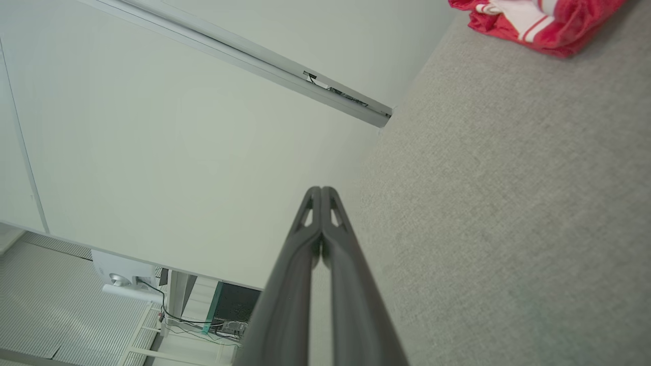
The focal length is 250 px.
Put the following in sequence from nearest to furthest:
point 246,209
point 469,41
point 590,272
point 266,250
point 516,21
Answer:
point 590,272
point 516,21
point 469,41
point 246,209
point 266,250

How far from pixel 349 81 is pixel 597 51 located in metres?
0.551

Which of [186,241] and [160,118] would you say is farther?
[186,241]

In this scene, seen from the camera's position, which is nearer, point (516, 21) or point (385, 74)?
point (516, 21)

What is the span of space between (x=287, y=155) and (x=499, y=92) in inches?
24.98

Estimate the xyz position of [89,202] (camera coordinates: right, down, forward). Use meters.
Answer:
(-0.859, 0.080, 0.880)

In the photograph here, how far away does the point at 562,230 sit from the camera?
129 millimetres

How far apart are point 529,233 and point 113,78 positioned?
0.892m

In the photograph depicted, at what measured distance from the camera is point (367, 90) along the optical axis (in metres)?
0.664

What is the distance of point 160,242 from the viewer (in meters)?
1.003

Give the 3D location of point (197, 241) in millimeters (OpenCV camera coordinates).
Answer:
(-513, 244, 1000)

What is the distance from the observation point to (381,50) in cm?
60.5

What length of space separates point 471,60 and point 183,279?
5.111 feet

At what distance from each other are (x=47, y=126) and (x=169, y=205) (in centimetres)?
41.9

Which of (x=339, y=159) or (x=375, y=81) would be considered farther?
(x=339, y=159)

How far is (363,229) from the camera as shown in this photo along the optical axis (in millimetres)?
334

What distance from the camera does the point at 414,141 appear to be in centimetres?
29.6

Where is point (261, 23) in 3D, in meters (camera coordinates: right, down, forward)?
(-0.147, -0.367, 0.573)

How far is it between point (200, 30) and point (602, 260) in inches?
29.65

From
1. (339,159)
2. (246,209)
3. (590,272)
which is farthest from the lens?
(246,209)

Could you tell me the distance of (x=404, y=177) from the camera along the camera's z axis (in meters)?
0.285

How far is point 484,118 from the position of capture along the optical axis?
20.5cm

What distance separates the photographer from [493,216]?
16.8cm
